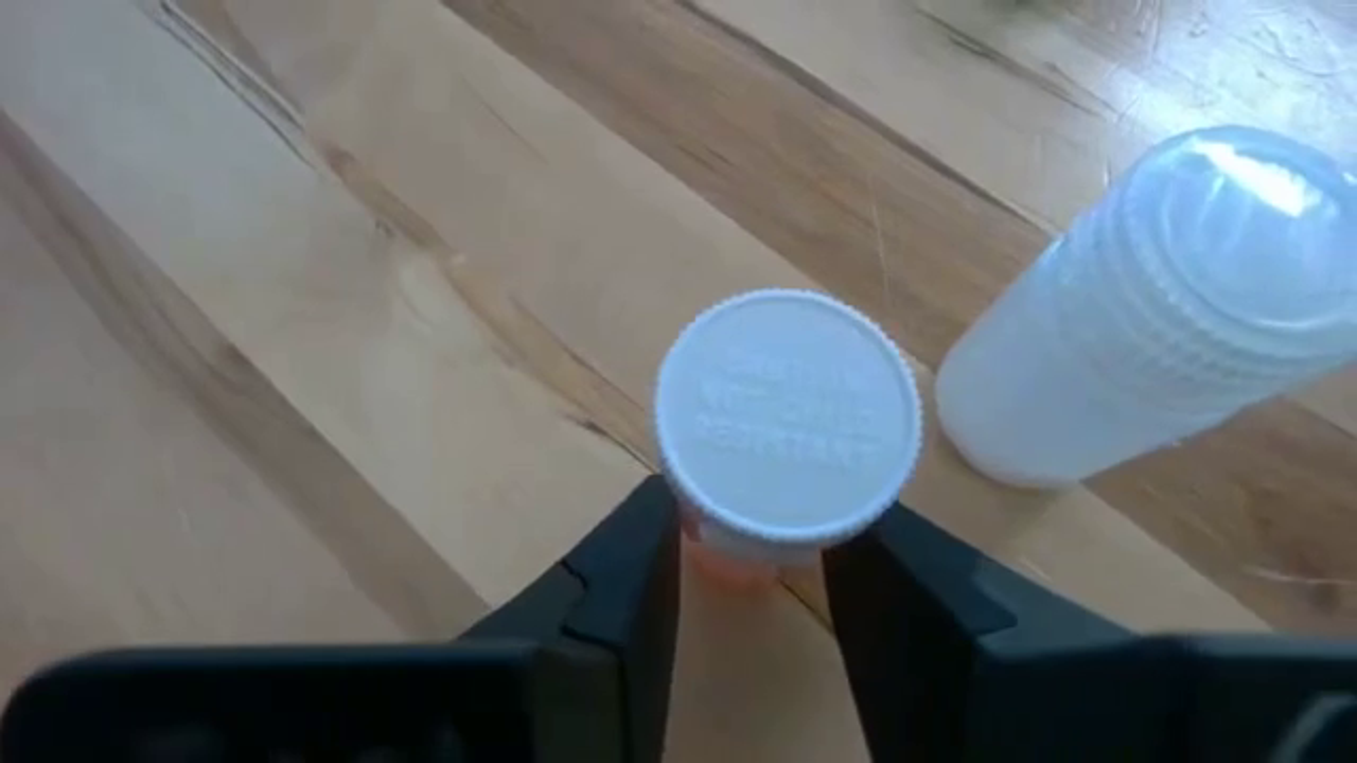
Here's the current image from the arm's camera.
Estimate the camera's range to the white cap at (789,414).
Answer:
About 6.7 cm from the camera.
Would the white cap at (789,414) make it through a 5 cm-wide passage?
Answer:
Yes
